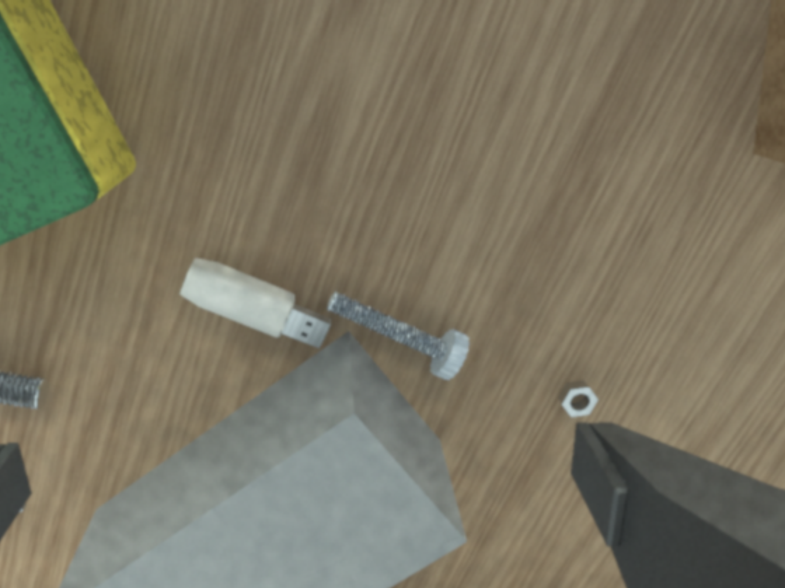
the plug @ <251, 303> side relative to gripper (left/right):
Left.
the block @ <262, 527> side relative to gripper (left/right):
Left.
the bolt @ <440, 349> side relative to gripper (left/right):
Right.
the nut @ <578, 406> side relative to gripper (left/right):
Right.
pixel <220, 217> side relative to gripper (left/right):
Left.
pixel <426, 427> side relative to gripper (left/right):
Right.
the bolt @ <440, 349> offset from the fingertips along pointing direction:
8.5 centimeters.
